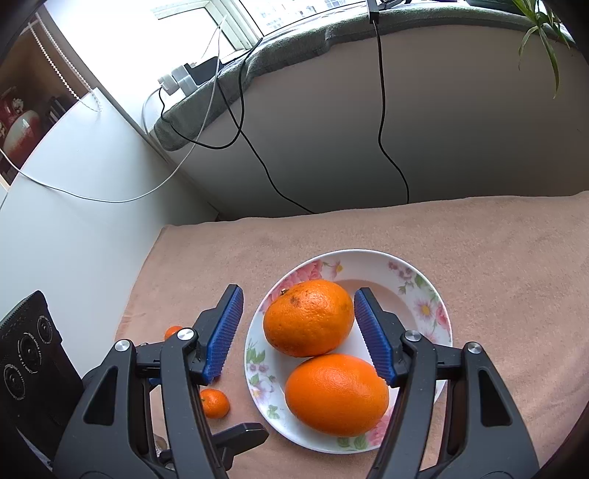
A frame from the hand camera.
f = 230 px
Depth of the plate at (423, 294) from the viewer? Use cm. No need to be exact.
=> 15
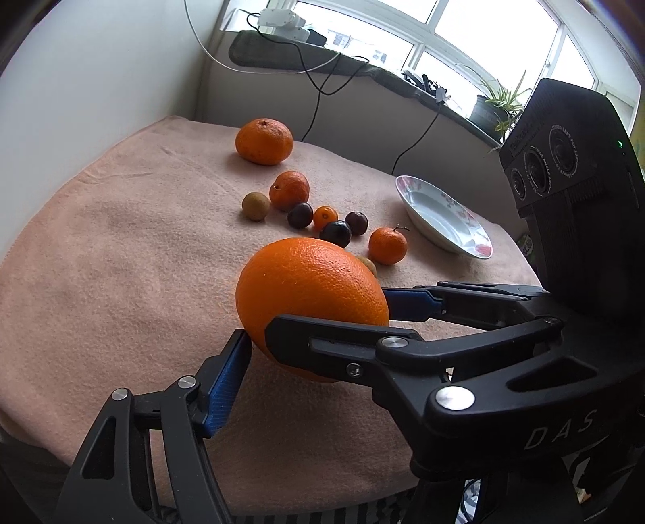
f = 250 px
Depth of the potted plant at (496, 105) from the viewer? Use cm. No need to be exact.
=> 44
